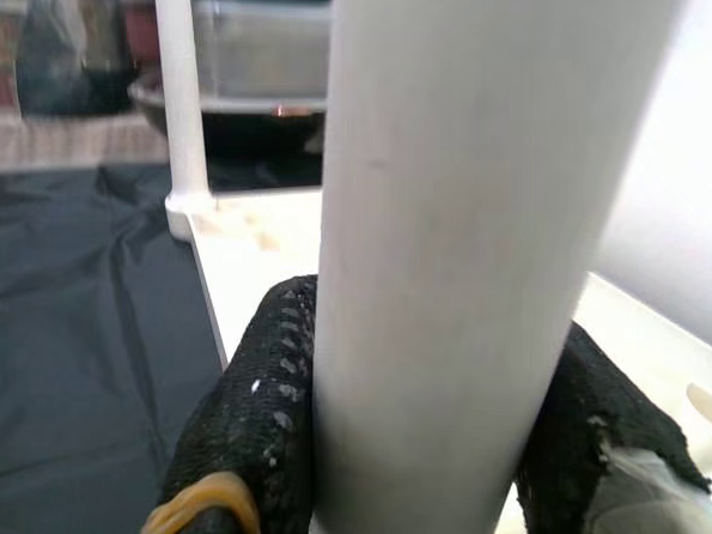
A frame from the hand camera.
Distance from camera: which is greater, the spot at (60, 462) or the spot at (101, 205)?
The spot at (101, 205).
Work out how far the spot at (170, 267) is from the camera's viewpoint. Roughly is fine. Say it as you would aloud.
Sixteen inches.
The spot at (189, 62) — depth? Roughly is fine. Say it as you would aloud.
Sixteen inches.
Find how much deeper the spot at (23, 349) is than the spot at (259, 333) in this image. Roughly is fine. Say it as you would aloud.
Ten inches.
